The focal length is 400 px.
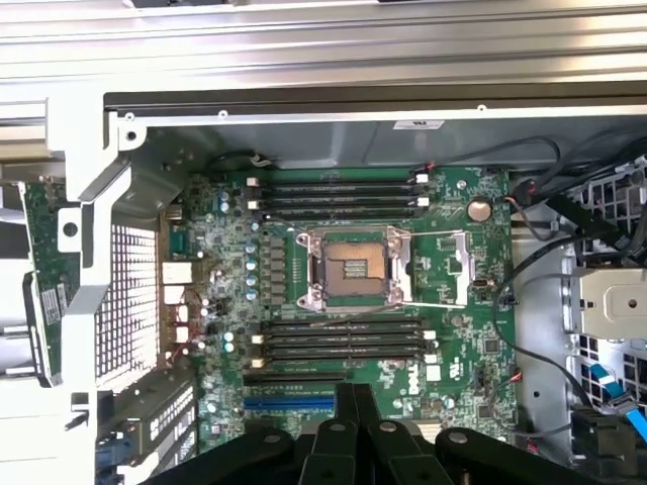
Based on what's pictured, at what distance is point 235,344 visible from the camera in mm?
356

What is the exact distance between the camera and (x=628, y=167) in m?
0.31

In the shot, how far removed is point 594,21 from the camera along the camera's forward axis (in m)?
0.37

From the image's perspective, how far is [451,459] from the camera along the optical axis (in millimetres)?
97

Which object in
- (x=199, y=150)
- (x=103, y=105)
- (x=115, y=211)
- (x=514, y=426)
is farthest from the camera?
(x=514, y=426)

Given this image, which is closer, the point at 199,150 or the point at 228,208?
the point at 199,150

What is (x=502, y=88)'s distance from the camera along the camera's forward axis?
0.21 meters

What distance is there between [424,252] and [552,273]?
0.12 m

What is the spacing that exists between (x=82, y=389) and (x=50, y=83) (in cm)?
32.7

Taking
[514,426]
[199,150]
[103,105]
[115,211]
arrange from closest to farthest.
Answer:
[103,105], [115,211], [199,150], [514,426]

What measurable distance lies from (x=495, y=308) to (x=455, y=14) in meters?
0.28

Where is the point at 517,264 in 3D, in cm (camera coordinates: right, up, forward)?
(17.7, -1.6, 36.1)

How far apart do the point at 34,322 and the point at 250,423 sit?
0.627ft

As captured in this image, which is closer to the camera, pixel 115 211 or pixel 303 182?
pixel 115 211

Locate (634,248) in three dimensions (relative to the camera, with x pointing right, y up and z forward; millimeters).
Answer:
(219, -1, 276)

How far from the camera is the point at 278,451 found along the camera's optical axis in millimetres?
96

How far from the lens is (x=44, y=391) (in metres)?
0.37

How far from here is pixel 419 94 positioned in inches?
8.44

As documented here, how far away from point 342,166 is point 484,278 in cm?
16.3

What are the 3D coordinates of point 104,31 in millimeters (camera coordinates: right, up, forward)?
(-213, 211, 385)

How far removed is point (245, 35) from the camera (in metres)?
0.38

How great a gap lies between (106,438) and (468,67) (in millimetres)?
416

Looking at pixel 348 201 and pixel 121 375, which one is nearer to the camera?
pixel 121 375
